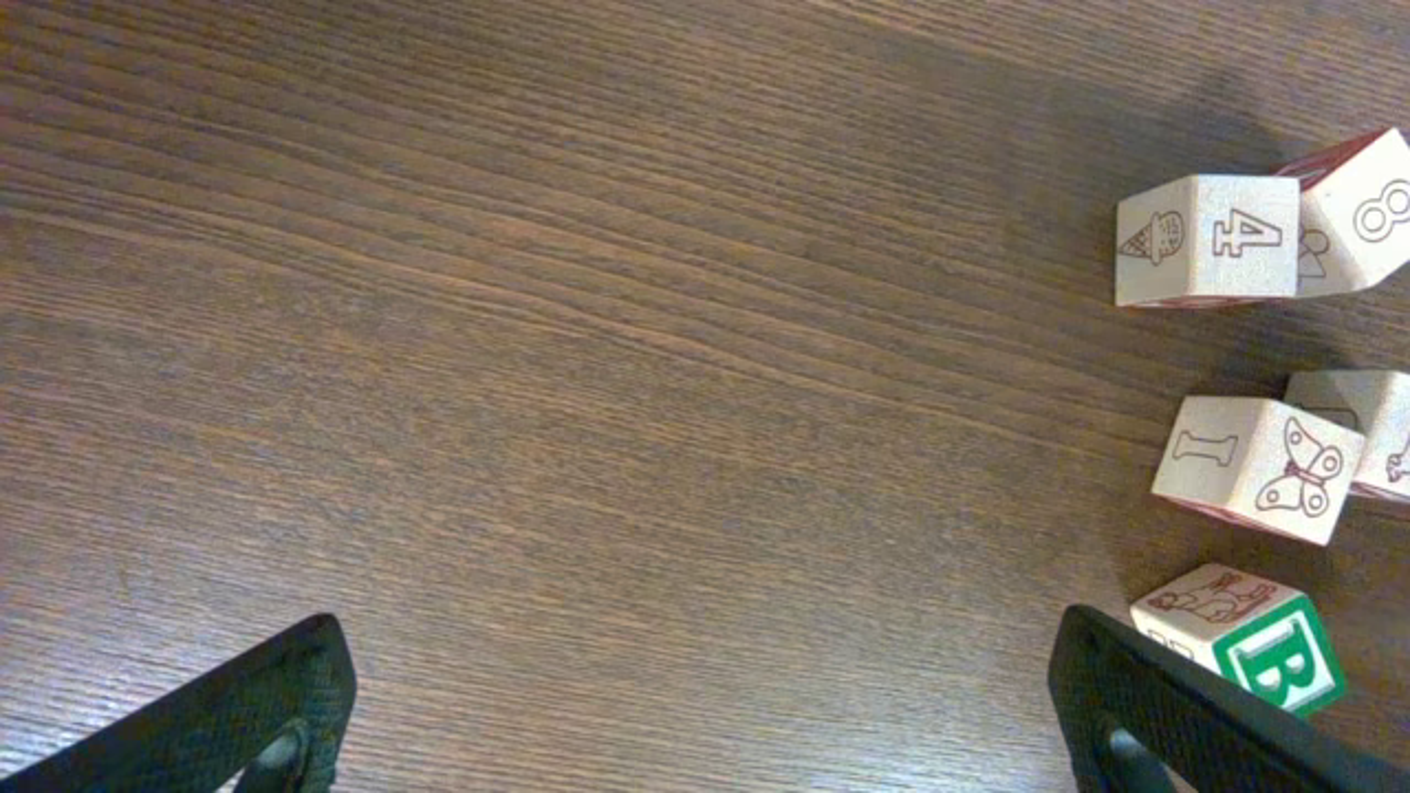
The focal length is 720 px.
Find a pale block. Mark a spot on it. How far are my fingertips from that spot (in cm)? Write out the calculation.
Where the fingertips would meet: at (699, 651), depth ~ 9.5 cm
Pale block: at (1206, 230), depth ~ 17.6 cm
Forward = object depth - fingertip depth = 17.6 - 9.5 = 8.1 cm
Right of the fingertips ~ 12.5 cm
Down from the fingertips ~ -7.6 cm
Total distance = sqrt(forward**2 + right**2 + down**2) = sqrt(8.1**2 + 12.5**2 + (-7.6)**2) = 16.7 cm
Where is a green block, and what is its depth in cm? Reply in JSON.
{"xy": [1274, 657], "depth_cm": 18.1}
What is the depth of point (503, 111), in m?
0.191
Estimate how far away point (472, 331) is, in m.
0.192
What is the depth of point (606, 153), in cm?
19.4
